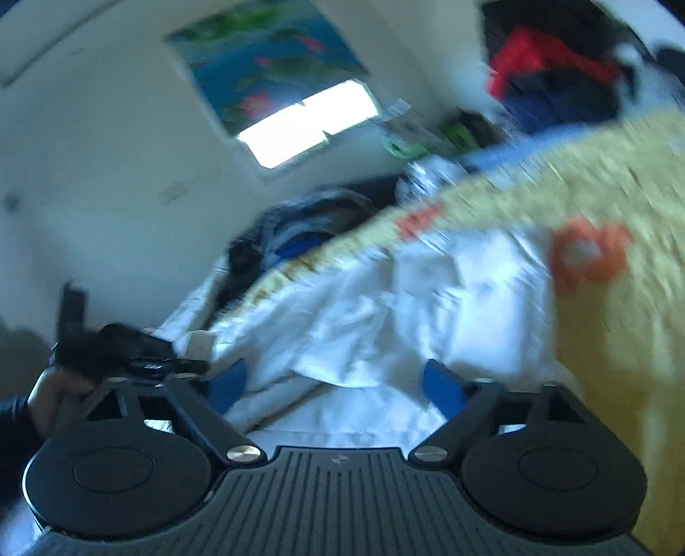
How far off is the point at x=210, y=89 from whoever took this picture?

roughly 1856 millimeters

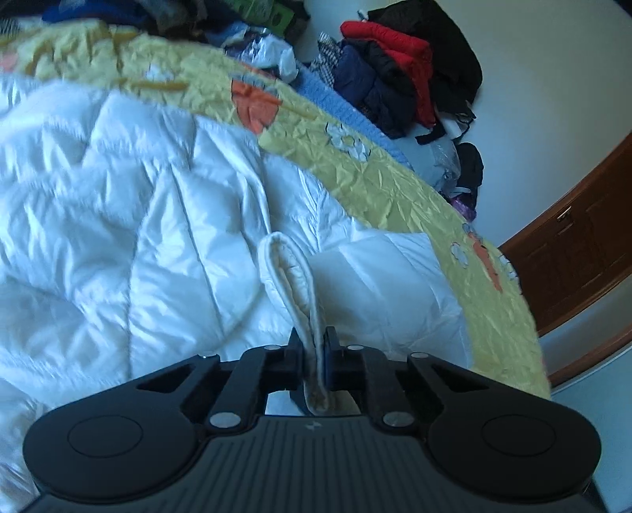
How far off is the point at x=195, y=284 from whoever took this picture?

roughly 176 millimeters

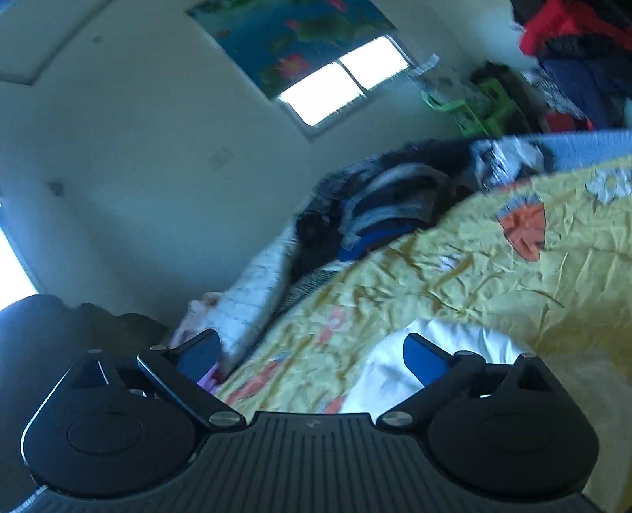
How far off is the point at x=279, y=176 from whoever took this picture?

roughly 2007 millimeters

